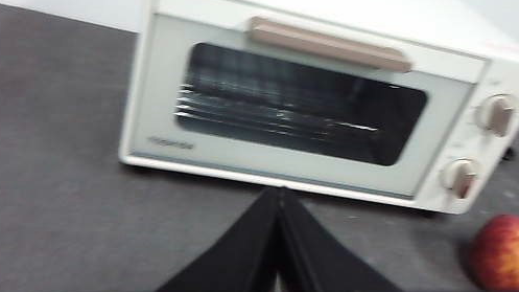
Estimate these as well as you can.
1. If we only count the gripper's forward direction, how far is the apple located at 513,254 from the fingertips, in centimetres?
24.2 centimetres
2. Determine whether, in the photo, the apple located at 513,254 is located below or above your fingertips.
below
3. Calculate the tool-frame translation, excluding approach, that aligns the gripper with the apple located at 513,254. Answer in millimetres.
right: 214 millimetres and down: 205 millimetres
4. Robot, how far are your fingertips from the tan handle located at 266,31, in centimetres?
23.3 centimetres
